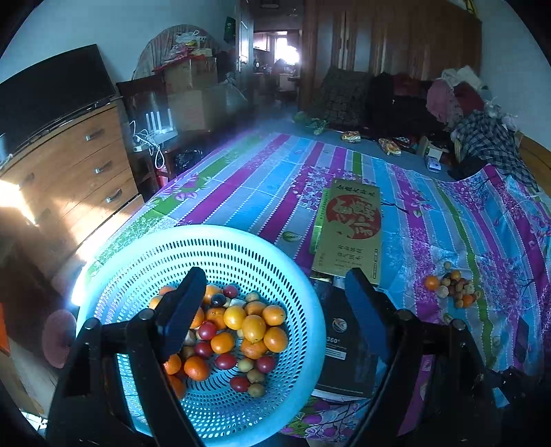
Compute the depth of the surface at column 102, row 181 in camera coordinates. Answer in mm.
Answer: About 821 mm
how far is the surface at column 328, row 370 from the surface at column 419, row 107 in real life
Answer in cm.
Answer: About 172.9 cm
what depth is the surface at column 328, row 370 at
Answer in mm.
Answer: About 199 mm
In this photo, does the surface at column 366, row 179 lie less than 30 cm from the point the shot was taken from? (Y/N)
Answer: N
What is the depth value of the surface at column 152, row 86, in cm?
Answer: About 121.9 cm
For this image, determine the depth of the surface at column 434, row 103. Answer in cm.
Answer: About 104.4 cm
